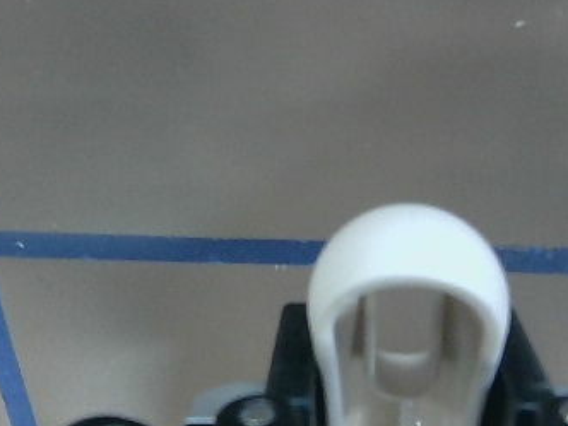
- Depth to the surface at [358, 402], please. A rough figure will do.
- 16 cm
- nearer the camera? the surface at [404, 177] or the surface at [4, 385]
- the surface at [404, 177]
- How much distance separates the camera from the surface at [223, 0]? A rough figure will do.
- 21 cm
